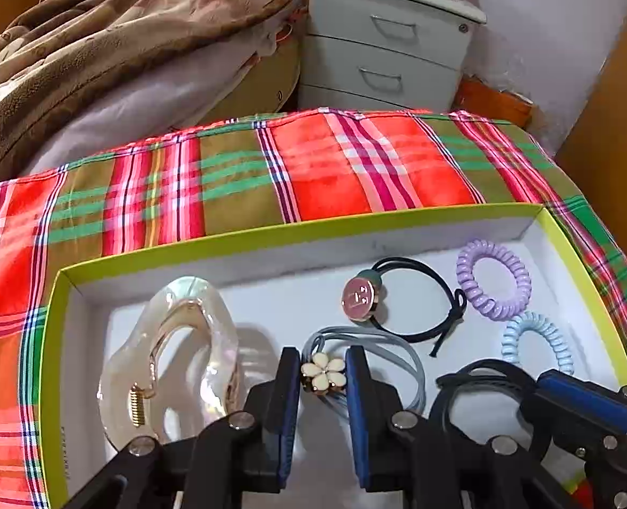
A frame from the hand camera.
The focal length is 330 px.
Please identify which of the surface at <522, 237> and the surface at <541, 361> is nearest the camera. the surface at <541, 361>
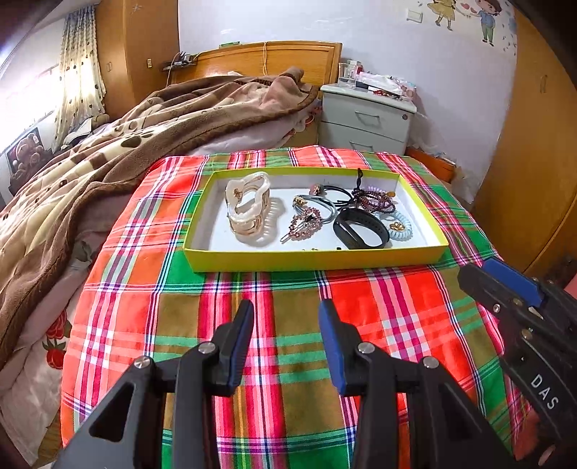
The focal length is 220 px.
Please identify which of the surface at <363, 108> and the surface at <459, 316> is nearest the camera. the surface at <459, 316>
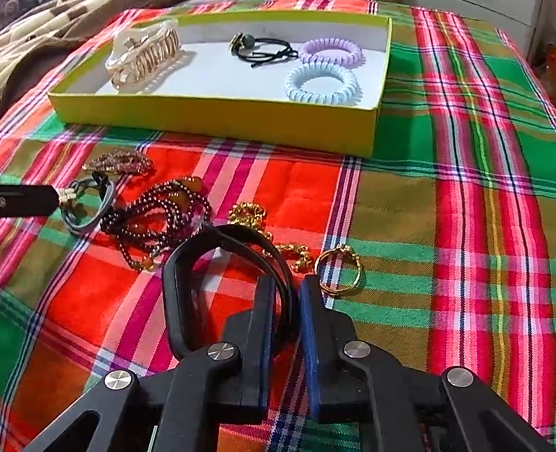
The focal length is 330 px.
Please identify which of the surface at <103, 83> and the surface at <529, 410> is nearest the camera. the surface at <529, 410>
